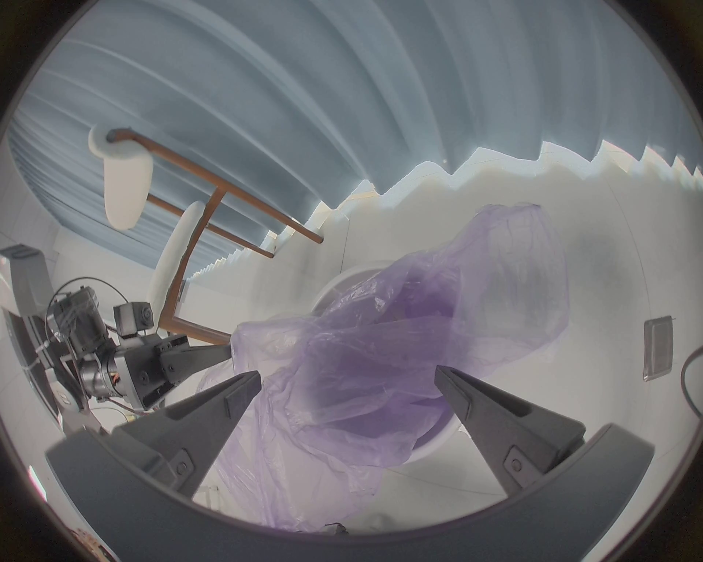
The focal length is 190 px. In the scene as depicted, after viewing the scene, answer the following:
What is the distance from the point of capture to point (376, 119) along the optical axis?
36.3 cm

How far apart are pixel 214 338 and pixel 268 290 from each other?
0.455 meters

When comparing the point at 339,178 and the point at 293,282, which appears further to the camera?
the point at 293,282

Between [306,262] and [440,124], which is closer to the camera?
[440,124]

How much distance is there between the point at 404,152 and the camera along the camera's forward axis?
0.457m

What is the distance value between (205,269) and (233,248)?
1.151 meters

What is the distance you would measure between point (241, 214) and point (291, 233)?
0.848 ft

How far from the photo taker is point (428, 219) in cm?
46.2

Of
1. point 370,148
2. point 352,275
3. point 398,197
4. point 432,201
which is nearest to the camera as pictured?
point 352,275

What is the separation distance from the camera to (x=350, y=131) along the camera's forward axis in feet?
1.204

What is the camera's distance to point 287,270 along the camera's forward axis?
770 millimetres

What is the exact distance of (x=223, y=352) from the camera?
0.147m

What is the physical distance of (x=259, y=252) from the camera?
0.844 m

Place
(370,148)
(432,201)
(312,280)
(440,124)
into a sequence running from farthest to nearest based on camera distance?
1. (312,280)
2. (432,201)
3. (370,148)
4. (440,124)

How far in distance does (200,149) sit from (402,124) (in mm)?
582

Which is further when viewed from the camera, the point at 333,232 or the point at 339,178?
the point at 333,232

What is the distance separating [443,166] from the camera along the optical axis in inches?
16.70

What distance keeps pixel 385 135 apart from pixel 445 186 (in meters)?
0.211

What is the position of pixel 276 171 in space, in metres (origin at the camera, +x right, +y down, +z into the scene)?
(-0.255, -0.378, 0.569)

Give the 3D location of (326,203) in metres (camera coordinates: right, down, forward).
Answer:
(-0.084, -0.271, 0.633)

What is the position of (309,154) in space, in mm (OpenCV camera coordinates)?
(-119, -367, 480)

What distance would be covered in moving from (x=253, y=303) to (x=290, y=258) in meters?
0.307

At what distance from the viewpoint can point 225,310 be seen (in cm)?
108.5
